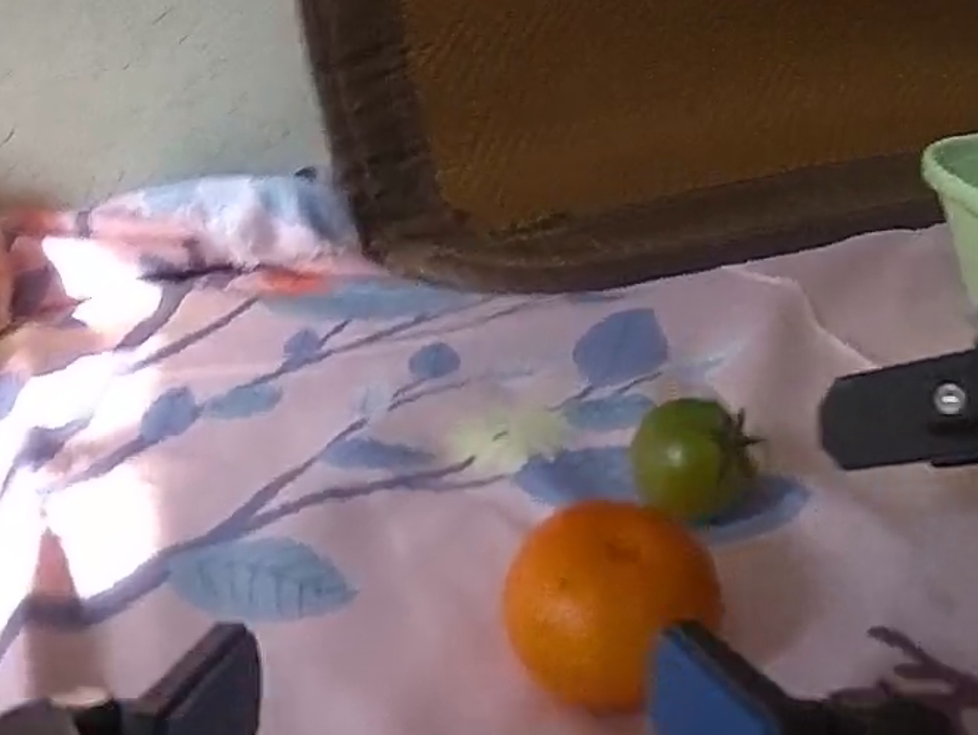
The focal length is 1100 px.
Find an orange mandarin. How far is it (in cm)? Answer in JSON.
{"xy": [600, 601], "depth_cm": 19.2}
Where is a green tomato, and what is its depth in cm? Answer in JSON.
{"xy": [689, 456], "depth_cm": 23.3}
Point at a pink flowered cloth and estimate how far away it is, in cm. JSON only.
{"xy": [384, 408], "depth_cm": 29.9}
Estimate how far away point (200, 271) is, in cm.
39.9
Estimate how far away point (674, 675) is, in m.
0.13
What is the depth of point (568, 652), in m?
0.19
